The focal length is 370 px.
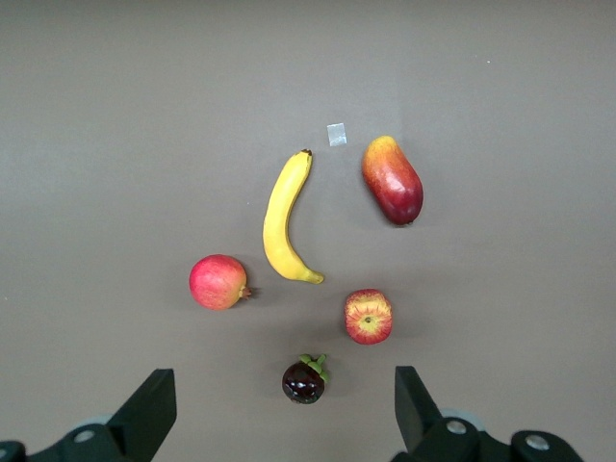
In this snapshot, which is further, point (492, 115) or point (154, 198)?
point (154, 198)

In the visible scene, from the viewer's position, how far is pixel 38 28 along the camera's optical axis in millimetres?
546

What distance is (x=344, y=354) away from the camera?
1.837 feet

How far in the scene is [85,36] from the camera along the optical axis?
0.542m

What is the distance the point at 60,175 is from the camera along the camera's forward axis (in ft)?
1.855

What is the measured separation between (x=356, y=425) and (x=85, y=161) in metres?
0.578

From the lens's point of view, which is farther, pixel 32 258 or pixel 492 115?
pixel 32 258

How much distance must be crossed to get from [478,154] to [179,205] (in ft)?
1.438

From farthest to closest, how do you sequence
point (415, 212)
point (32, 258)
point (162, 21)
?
point (32, 258), point (162, 21), point (415, 212)

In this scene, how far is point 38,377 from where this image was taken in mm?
602

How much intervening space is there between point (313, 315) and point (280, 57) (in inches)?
14.79

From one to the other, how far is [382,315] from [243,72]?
1.278 ft

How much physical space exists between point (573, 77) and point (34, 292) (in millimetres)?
856

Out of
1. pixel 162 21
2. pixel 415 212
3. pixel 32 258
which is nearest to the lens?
pixel 415 212

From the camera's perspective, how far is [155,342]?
581 millimetres

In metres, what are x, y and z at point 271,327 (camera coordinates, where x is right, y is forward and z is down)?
(-0.059, 0.564, 0.140)

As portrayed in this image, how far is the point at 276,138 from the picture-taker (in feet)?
1.764

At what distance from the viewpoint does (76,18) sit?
541 mm

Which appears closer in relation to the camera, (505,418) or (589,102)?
(589,102)

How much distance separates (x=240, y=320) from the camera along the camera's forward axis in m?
0.567

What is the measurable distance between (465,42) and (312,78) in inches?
8.44

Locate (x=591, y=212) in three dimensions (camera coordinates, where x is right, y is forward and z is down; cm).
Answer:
(39.1, 51.5, -3.2)

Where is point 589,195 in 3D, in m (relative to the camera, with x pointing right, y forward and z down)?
(0.387, 0.514, -0.055)
